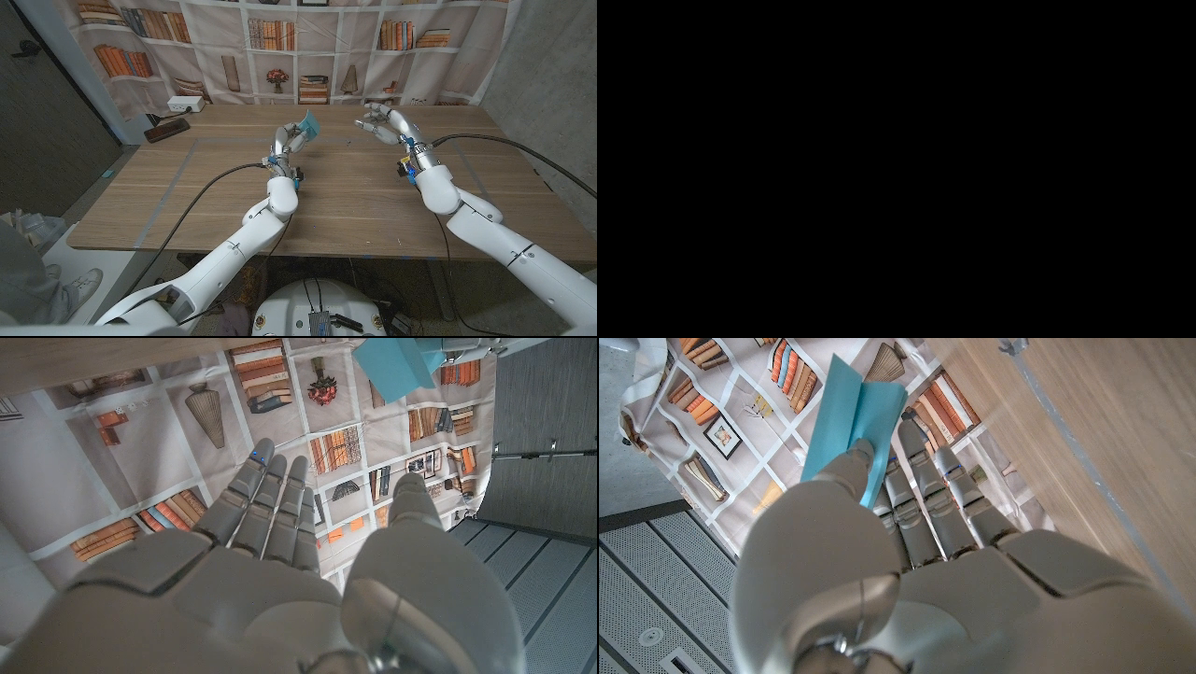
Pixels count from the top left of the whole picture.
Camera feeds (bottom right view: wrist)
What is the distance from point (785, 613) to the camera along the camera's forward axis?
0.041 metres

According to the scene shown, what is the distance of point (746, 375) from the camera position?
1.873ft

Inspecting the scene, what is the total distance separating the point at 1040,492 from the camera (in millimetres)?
436

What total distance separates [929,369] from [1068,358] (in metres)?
0.369

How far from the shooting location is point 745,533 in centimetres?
70.0

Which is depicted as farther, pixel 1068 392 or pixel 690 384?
pixel 690 384

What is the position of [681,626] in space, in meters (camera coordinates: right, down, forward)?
(-1.030, 0.513, 1.013)

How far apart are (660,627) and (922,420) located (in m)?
1.415

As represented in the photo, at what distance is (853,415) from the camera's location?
0.135 meters

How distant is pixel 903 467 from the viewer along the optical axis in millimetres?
538

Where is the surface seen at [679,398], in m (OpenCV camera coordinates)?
(-0.657, -0.321, 0.640)

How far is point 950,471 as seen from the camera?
14.7 centimetres

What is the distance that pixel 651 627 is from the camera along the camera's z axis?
3.084 feet

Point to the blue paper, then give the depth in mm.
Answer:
[844,418], 130 mm

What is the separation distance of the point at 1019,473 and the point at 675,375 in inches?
39.31

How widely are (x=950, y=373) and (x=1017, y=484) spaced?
0.907ft

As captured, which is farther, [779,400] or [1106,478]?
[779,400]

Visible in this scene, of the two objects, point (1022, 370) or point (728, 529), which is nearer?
point (1022, 370)
